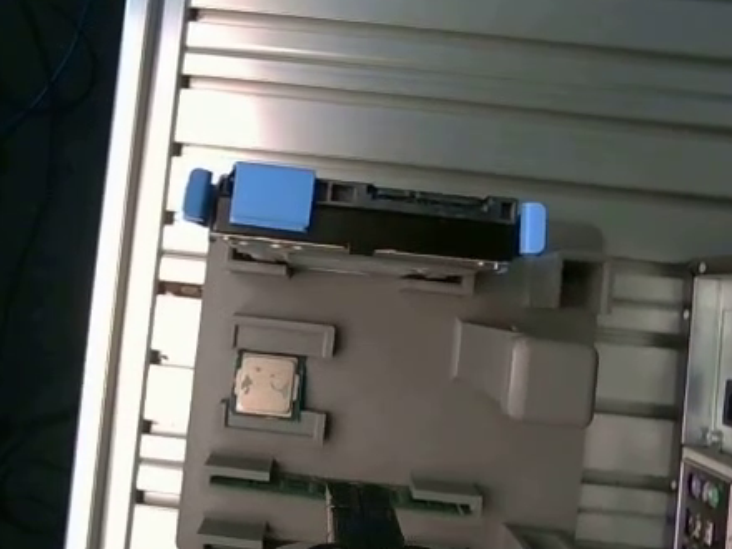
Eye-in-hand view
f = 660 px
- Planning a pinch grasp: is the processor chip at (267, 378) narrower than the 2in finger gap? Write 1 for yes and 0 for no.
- 1
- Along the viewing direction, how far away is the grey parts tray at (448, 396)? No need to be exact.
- 14in.
